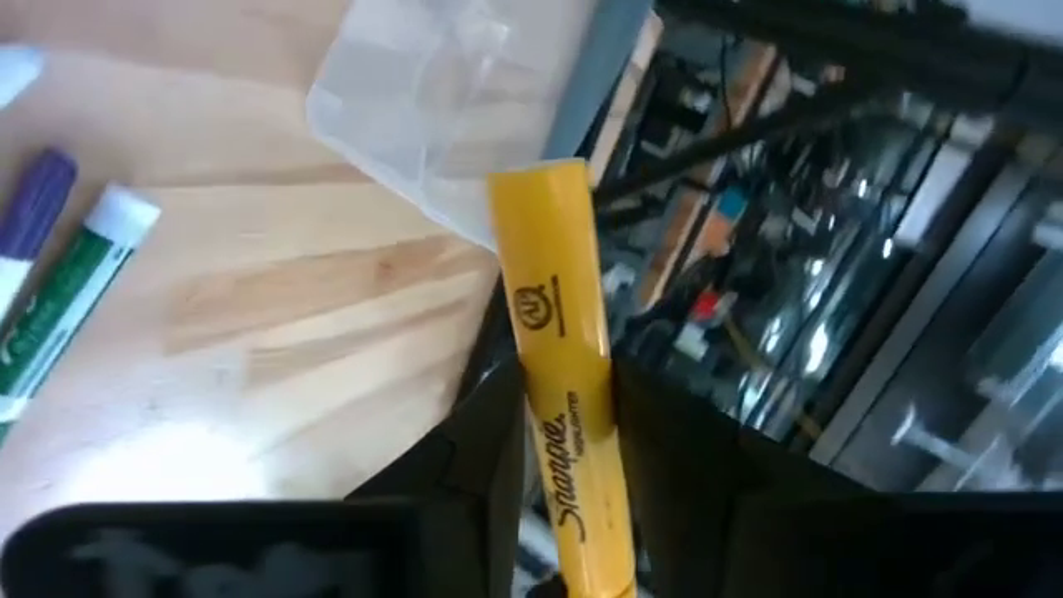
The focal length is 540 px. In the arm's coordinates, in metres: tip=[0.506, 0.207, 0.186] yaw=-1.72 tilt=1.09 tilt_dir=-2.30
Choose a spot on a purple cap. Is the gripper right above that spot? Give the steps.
Purple cap: at (45, 183)
Spot straight below the gripper: (68, 113)
Error right in the picture: about -0.019 m
Error up in the picture: about -0.013 m
Picture right, in the arm's axes = (cos(yaw), sin(yaw)) = (cos(-1.72), sin(-1.72)) = (-0.149, -0.989)
Picture up, in the arm's axes = (-sin(yaw), cos(yaw)) = (0.989, -0.149)
Move = error right * picture right + error up * picture up = -0.019 * (-0.149, -0.989) + (-0.013) * (0.989, -0.149) = (-0.010, 0.021) m
Goal = tip + move = (0.506, 0.207) + (-0.010, 0.021) = (0.496, 0.228) m
Distance to move = sqrt((-0.010)^2 + 0.021^2) = 0.023 m
Lined up (within 0.02 m)? 0.023 >= 0.02, so no
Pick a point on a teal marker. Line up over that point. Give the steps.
Teal marker: at (123, 216)
Spot straight below the gripper: (68, 113)
Error right in the picture: about -0.008 m (measured parallel to the ground, though from here the point appears right of the landing spot)
Error up in the picture: about -0.033 m
Picture right, in the arm's axes = (cos(yaw), sin(yaw)) = (cos(-1.72), sin(-1.72)) = (-0.149, -0.989)
Picture up, in the arm's axes = (-sin(yaw), cos(yaw)) = (0.989, -0.149)
Move = error right * picture right + error up * picture up = -0.008 * (-0.149, -0.989) + (-0.033) * (0.989, -0.149) = (-0.031, 0.013) m
Goal = tip + move = (0.506, 0.207) + (-0.031, 0.013) = (0.475, 0.220) m
Distance to move = sqrt((-0.031)^2 + 0.013^2) = 0.034 m
Lined up already (within 0.02 m)? 0.034 >= 0.02, so no
